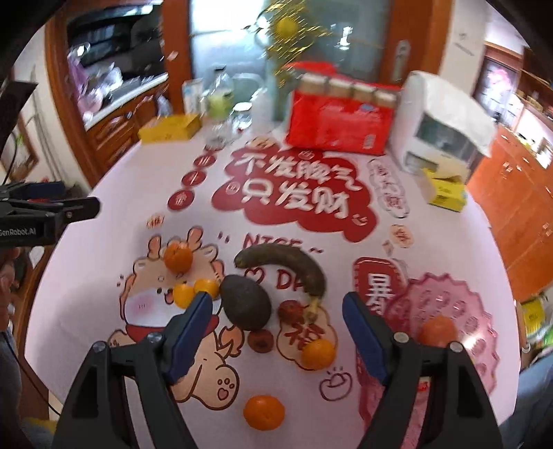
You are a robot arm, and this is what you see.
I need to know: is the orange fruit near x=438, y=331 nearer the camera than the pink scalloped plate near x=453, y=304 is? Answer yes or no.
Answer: Yes.
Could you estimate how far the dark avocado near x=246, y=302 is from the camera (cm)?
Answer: Roughly 22.7 cm.
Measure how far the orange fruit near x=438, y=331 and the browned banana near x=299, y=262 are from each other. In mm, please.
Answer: Roughly 220 mm.
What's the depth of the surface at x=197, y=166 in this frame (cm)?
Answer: Roughly 44.6 cm.
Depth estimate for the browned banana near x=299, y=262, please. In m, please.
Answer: Roughly 0.284 m.
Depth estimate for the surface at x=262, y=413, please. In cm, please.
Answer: Roughly 16.3 cm.
